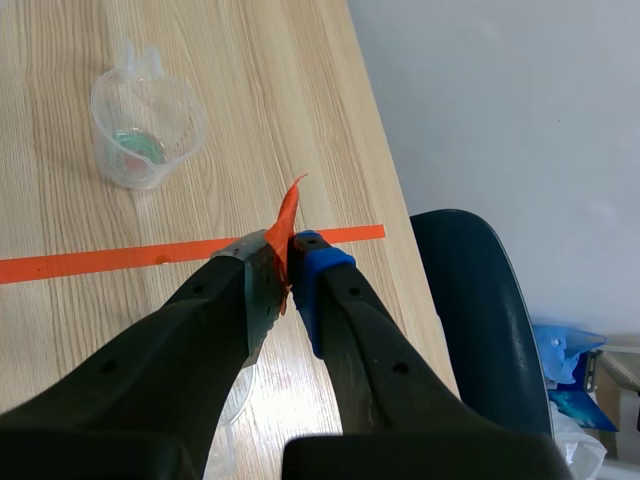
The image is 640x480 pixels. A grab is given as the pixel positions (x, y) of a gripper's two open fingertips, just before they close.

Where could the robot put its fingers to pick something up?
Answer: [[164, 155], [184, 180]]

